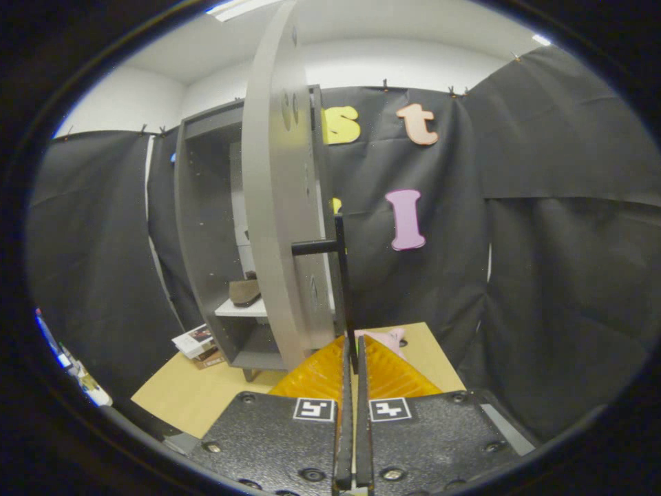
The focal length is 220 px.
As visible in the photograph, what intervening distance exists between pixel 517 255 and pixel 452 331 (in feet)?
2.032

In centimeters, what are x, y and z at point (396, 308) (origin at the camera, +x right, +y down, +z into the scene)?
(33.2, 35.5, 106.4)

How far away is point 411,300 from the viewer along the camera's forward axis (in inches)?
41.49

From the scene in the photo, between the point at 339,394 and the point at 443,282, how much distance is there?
1.119 meters

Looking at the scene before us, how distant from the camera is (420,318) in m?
1.068

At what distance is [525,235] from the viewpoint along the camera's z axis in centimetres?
71.2

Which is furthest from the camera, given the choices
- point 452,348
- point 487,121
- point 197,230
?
point 452,348

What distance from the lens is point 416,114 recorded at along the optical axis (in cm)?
88.2

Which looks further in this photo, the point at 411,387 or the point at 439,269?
the point at 439,269

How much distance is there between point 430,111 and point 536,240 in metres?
0.911

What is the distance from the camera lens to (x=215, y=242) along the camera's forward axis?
0.575 m

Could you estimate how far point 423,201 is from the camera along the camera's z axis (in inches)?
37.98

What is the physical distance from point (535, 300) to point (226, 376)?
1.355 metres

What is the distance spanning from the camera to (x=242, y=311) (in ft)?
1.742

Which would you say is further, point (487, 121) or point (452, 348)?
point (452, 348)

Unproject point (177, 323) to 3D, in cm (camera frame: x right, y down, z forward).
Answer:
(-91.1, 49.4, 98.9)

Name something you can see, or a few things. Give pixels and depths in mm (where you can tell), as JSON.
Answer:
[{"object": "pale shelf", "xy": [234, 311], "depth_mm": 530}, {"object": "door handle", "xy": [343, 289]}, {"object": "wood-coloured floor", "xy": [192, 395]}, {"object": "short dark standoff peg", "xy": [314, 246]}]

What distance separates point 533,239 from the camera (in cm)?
66.4
